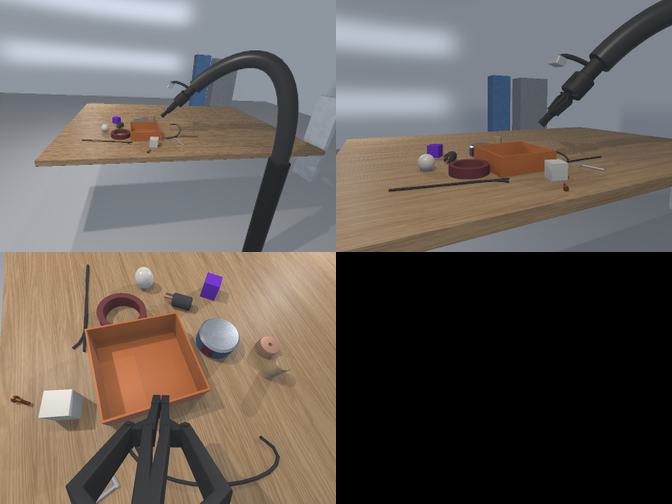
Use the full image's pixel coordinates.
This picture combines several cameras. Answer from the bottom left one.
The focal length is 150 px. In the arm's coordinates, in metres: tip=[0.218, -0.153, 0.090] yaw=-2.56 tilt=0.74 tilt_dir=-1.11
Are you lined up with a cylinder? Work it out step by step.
Cylinder: pixel (276, 367)
Spot straight below the gripper: (157, 415)
Gap right in the image ≈ 0.216 m
Gap up in the image ≈ 0.090 m
Image right, in the arm's axes = (cos(yaw), sin(yaw)) = (cos(-2.56), sin(-2.56)) = (-0.836, -0.549)
Image up, in the arm's axes = (-sin(yaw), cos(yaw)) = (0.549, -0.836)
Move = gap right * image right + gap up * image up = 0.216 * (-0.836, -0.549) + 0.090 * (0.549, -0.836) = (-0.131, -0.194) m
Goal = tip + move = (0.218, -0.153) + (-0.131, -0.194) = (0.087, -0.347) m
Length of the move = sqrt((-0.131)^2 + (-0.194)^2) = 0.234 m
Lined up (within 0.02 m)? 0.234 >= 0.02, so no
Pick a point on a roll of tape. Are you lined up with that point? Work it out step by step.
Roll of tape: pixel (118, 302)
Spot straight below the gripper: (157, 415)
Gap right in the image ≈ -0.099 m
Gap up in the image ≈ 0.244 m
Image right, in the arm's axes = (cos(yaw), sin(yaw)) = (cos(-2.56), sin(-2.56)) = (-0.836, -0.549)
Image up, in the arm's axes = (-sin(yaw), cos(yaw)) = (0.549, -0.836)
Move = gap right * image right + gap up * image up = -0.099 * (-0.836, -0.549) + 0.244 * (0.549, -0.836) = (0.217, -0.150) m
Goal = tip + move = (0.218, -0.153) + (0.217, -0.150) = (0.435, -0.303) m
Length of the move = sqrt(0.217^2 + (-0.150)^2) = 0.264 m
Lined up (within 0.02 m)? 0.264 >= 0.02, so no
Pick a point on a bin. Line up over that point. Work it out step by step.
Bin: pixel (142, 366)
Spot straight below the gripper: (157, 415)
Gap right in the image ≈ -0.034 m
Gap up in the image ≈ 0.094 m
Image right, in the arm's axes = (cos(yaw), sin(yaw)) = (cos(-2.56), sin(-2.56)) = (-0.836, -0.549)
Image up, in the arm's axes = (-sin(yaw), cos(yaw)) = (0.549, -0.836)
Move = gap right * image right + gap up * image up = -0.034 * (-0.836, -0.549) + 0.094 * (0.549, -0.836) = (0.080, -0.060) m
Goal = tip + move = (0.218, -0.153) + (0.080, -0.060) = (0.298, -0.213) m
Length of the move = sqrt(0.080^2 + (-0.060)^2) = 0.100 m
Already lined up (within 0.02 m)? 0.100 >= 0.02, so no
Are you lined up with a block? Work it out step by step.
Block: pixel (61, 405)
Spot straight below the gripper: (157, 415)
Gap right in the image ≈ -0.144 m
Gap up in the image ≈ 0.006 m
Image right, in the arm's axes = (cos(yaw), sin(yaw)) = (cos(-2.56), sin(-2.56)) = (-0.836, -0.549)
Image up, in the arm's axes = (-sin(yaw), cos(yaw)) = (0.549, -0.836)
Move = gap right * image right + gap up * image up = -0.144 * (-0.836, -0.549) + 0.006 * (0.549, -0.836) = (0.124, 0.074) m
Goal = tip + move = (0.218, -0.153) + (0.124, 0.074) = (0.342, -0.079) m
Length of the move = sqrt(0.124^2 + 0.074^2) = 0.144 m
Lined up (within 0.02 m)? 0.144 >= 0.02, so no
